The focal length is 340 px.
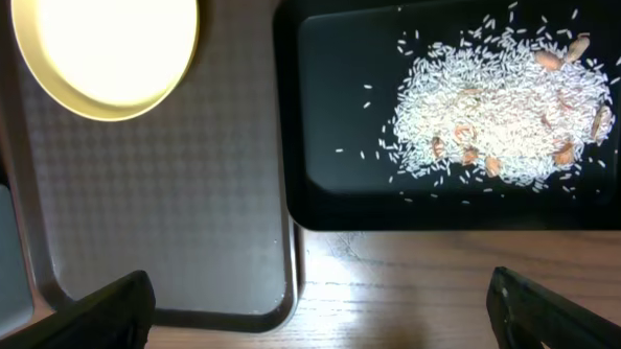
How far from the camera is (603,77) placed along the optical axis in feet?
0.82

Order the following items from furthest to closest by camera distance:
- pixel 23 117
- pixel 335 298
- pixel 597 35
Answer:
pixel 23 117 → pixel 335 298 → pixel 597 35

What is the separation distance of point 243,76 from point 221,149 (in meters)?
0.07

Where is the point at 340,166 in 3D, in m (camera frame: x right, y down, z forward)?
(0.027, -0.007, 0.302)

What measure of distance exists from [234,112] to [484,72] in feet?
0.70

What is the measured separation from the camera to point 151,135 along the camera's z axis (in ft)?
1.09

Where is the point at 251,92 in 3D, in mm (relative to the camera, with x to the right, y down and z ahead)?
(-53, -74, 305)

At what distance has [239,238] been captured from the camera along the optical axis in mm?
332

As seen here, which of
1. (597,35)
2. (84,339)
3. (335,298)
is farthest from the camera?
(335,298)

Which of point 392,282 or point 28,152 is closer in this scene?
point 392,282

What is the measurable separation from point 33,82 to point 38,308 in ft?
0.86

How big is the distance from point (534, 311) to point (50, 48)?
1.378 feet

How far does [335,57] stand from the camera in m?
0.29

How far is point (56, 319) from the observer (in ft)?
0.22

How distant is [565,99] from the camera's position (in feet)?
0.84

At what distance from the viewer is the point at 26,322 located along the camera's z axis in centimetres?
40.5

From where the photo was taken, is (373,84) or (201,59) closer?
(373,84)

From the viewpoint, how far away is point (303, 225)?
0.907 ft

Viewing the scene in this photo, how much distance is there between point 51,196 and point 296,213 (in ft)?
0.92

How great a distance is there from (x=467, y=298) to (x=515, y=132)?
151 millimetres

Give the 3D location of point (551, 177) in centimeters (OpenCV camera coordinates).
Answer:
(19.4, 0.2, 26.9)

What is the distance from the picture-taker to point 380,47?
0.914 ft

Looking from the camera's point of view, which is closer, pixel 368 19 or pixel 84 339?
pixel 84 339
